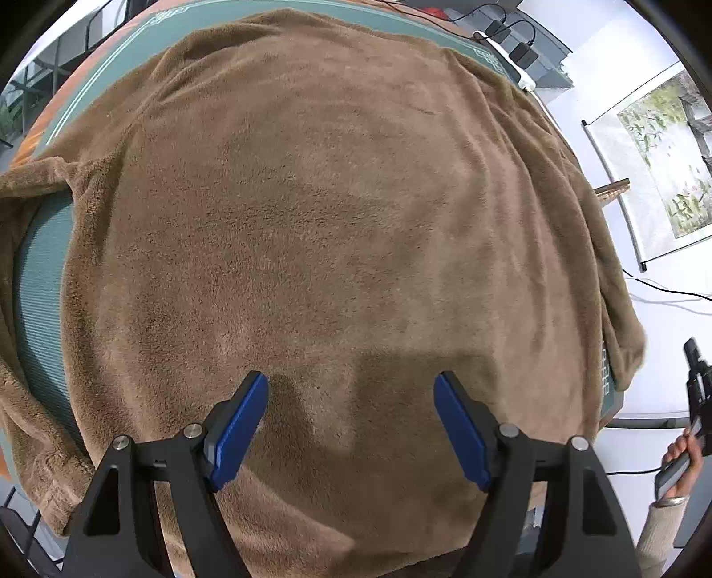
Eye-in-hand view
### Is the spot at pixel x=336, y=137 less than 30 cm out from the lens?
Yes.

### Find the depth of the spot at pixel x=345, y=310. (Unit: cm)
The spot at pixel x=345, y=310 sits 15.1 cm from the camera.

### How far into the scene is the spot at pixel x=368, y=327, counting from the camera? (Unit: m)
The estimated depth of the spot at pixel x=368, y=327 from the camera is 0.153 m.

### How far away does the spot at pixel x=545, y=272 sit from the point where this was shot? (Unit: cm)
The camera sees the spot at pixel x=545, y=272 at a depth of 21.2 cm.

